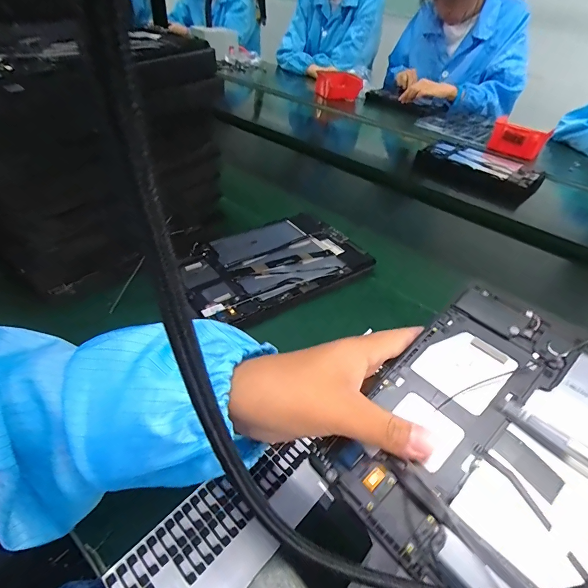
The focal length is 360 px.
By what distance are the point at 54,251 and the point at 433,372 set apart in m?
0.372

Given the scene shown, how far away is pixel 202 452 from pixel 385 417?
89 millimetres

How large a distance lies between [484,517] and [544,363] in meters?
0.086

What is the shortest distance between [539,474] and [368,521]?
0.080 m

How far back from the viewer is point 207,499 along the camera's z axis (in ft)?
0.864

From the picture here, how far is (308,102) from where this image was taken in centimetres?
149.2

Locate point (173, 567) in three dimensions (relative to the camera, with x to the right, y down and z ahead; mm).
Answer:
(-78, 176, 232)

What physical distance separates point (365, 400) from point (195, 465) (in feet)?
0.292

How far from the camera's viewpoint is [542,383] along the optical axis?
187mm

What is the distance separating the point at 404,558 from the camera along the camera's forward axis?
151 millimetres

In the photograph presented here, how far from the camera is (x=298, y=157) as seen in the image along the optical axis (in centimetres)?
129.6

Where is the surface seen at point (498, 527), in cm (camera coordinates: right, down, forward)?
(8.8, 10.0, 15.4)

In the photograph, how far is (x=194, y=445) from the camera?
0.171 metres

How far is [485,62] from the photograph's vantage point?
46.01 inches

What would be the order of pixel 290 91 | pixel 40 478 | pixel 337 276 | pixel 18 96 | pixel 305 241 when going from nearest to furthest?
pixel 40 478
pixel 18 96
pixel 337 276
pixel 305 241
pixel 290 91

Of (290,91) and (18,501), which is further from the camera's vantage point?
(290,91)

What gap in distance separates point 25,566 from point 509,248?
1.547 m

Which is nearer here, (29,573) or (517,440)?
(517,440)

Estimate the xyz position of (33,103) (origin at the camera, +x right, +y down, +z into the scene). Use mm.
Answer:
(-190, -139, 263)

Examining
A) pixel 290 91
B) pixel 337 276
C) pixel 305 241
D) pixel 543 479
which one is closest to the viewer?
pixel 543 479

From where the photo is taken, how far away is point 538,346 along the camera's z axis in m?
0.198

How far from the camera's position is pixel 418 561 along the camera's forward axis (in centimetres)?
14.9
